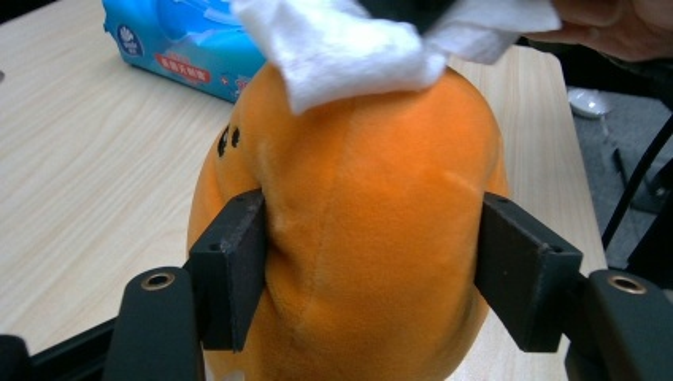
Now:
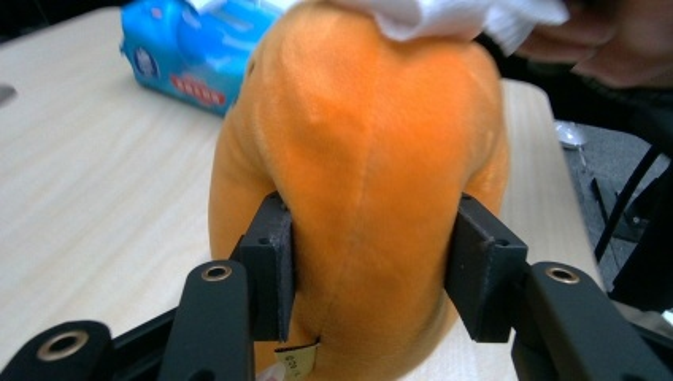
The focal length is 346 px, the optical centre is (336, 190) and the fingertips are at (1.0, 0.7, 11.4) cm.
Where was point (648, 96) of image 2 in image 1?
[664, 67]
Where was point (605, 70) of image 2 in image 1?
[616, 46]
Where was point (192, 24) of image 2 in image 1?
[174, 0]
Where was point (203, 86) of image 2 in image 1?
[188, 63]
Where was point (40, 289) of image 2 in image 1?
[22, 277]
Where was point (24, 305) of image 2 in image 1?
[7, 293]
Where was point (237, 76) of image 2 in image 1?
[219, 53]
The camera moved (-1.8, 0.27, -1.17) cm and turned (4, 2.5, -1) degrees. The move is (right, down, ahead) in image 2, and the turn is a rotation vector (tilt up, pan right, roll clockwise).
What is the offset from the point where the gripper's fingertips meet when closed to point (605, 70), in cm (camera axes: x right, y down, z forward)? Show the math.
Same point in image 1: (616, 46)
Lens distortion: small
Corrected for the turn = (616, 46) rotated by (-4, -2.5, 1) degrees = (587, 82)
Parallax in x = 587 − 605 = -18 px
Pixels from centre = 587 − 336 = 251 px
Depth = (focal length × move right − pixels from centre × move ahead) ÷ parallax = (346 × (-1.8) − 251 × (-1.17)) ÷ (-18) = (-622.8 − (-293.67)) ÷ (-18) = -329.13 ÷ (-18) = 18.3 cm
Right of the camera ≈ 14.4 cm
Down from the camera ≈ -6.4 cm
Offset = (right, down, depth) − fingertips = (14.4, -6.4, 18.3) − (1.0, 0.7, 11.4) = (13.4, -7.1, 6.9) cm
Between the fingers? no
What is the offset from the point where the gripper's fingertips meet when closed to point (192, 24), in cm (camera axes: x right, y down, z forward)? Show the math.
Same point in image 1: (174, 0)
Lens distortion: small
Corrected for the turn = (174, 0) rotated by (-4, -2.5, 1) degrees = (164, 24)
Parallax in x = 164 − 192 = -28 px
Pixels from centre = 164 − 336 = -172 px
Depth = (focal length × move right − pixels from centre × move ahead) ÷ parallax = (346 × (-1.8) − (-172) × (-1.17)) ÷ (-28) = (-622.8 − 201.24) ÷ (-28) = -824.04 ÷ (-28) = 29.4 cm
Right of the camera ≈ -12.3 cm
Down from the camera ≈ -14.3 cm
Offset = (right, down, depth) − fingertips = (-12.3, -14.3, 29.4) − (1.0, 0.7, 11.4) = (-13.3, -15.0, 18.0) cm
Between the fingers? no
